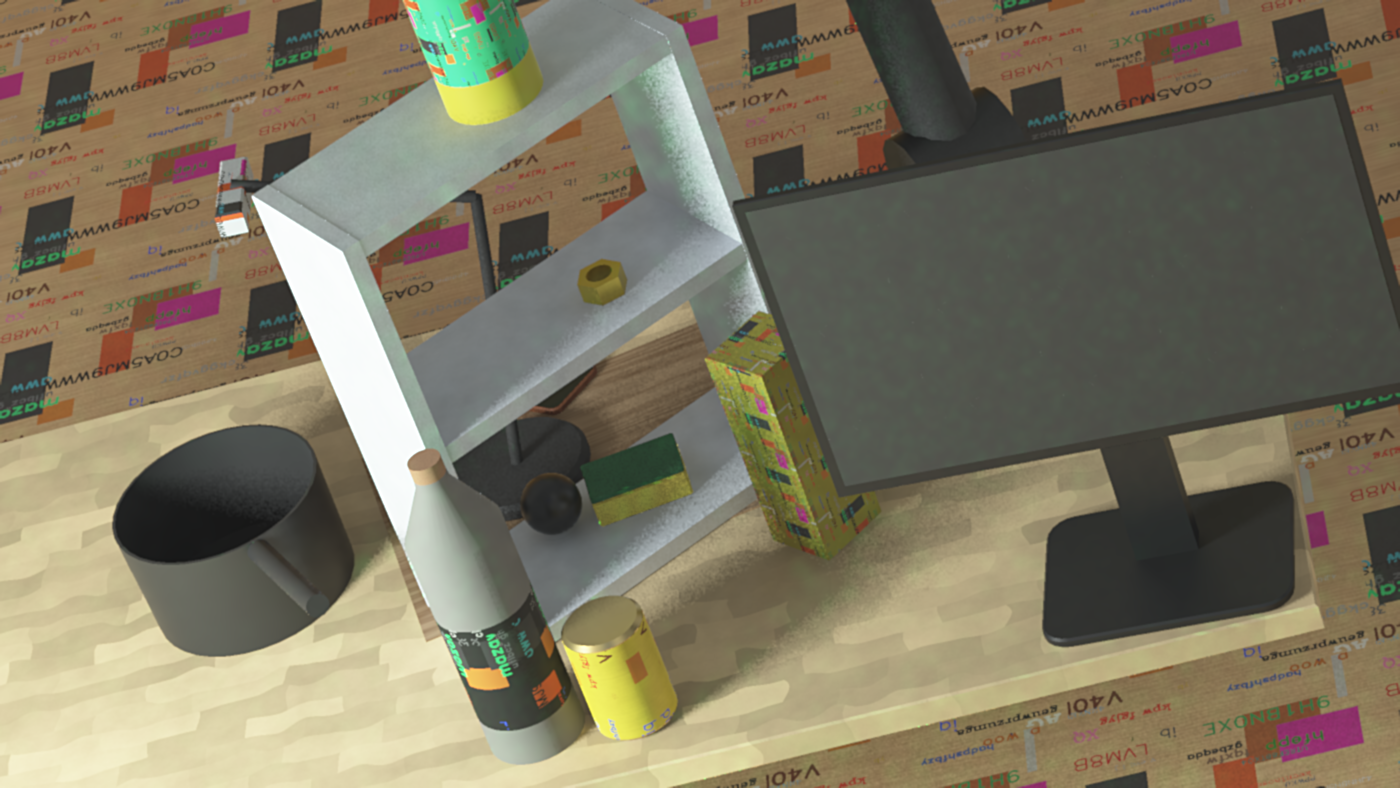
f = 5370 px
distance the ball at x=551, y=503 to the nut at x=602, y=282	0.2 m
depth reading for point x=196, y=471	5.0 m
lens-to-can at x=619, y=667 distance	4.6 m
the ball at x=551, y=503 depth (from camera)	4.9 m
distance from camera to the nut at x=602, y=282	4.7 m
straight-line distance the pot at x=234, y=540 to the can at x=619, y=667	0.6 m
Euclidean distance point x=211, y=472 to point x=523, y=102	0.6 m
